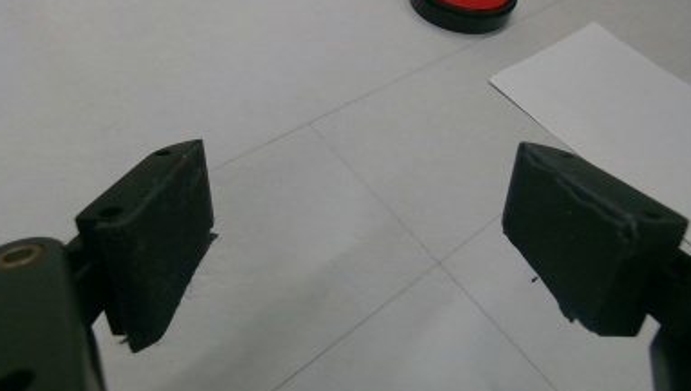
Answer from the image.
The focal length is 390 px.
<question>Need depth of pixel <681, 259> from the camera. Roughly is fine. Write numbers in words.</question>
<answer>Seven centimetres.</answer>
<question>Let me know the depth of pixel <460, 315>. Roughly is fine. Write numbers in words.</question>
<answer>Fifteen centimetres.</answer>
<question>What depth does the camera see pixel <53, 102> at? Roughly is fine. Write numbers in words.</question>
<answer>Eighteen centimetres.</answer>
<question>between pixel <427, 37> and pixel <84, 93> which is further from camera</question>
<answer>Pixel <427, 37>.</answer>
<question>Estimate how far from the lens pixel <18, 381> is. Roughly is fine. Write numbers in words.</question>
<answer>Four centimetres.</answer>
